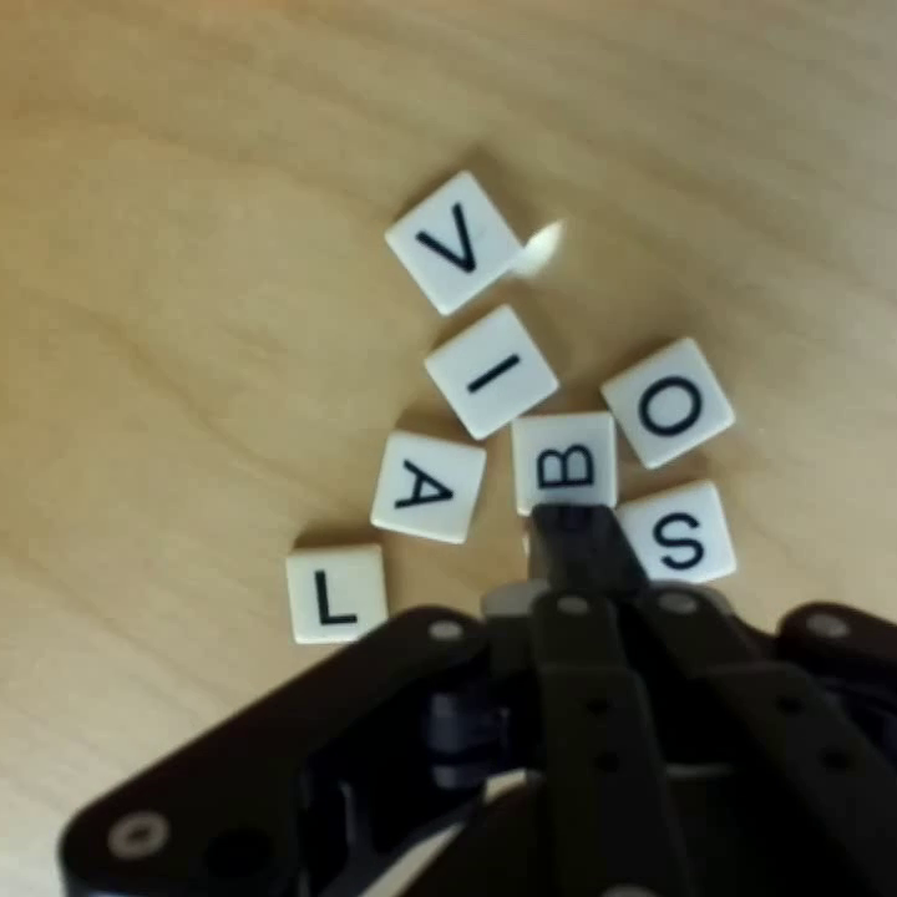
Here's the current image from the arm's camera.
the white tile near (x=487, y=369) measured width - 1.9 cm
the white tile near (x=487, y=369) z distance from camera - 16.6 cm
